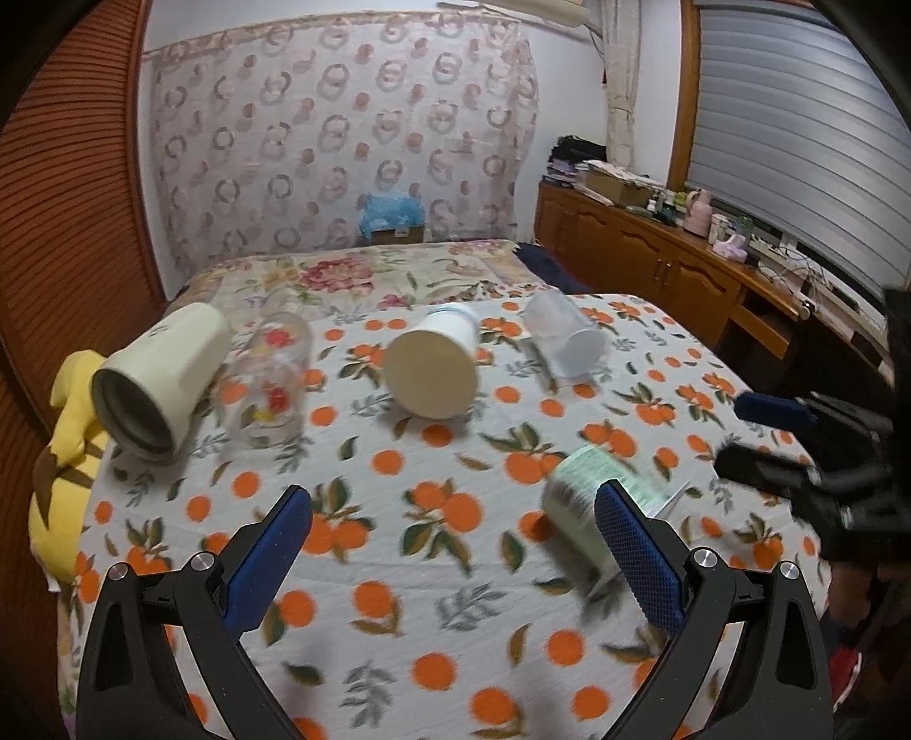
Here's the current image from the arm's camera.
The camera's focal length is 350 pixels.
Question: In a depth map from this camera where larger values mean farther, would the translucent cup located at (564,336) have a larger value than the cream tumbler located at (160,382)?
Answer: yes

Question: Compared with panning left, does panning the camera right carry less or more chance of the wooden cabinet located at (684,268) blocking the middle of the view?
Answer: more

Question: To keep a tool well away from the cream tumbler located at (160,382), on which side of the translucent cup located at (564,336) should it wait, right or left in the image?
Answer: right

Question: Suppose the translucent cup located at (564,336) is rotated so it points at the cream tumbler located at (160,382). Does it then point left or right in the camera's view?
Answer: left

